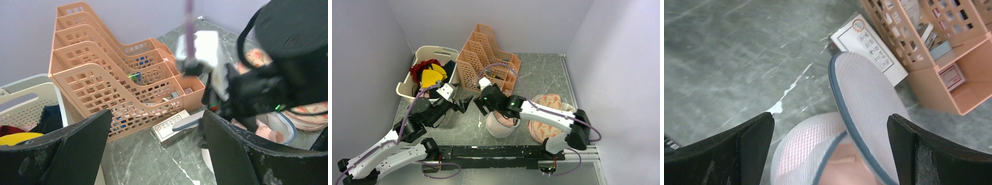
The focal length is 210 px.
| real distance pixel (800,50) to the pale pink bra at (856,180) | 197 mm |
| real distance pixel (728,25) to pixel (761,46) | 56 mm |
| real distance pixel (688,31) to pixel (965,123) | 452 mm |
| real distance pixel (703,81) to pixel (815,160) | 216 mm |
| pixel (728,25) z-depth | 310 mm |
| depth at the pale pink bra at (856,180) | 241 mm |
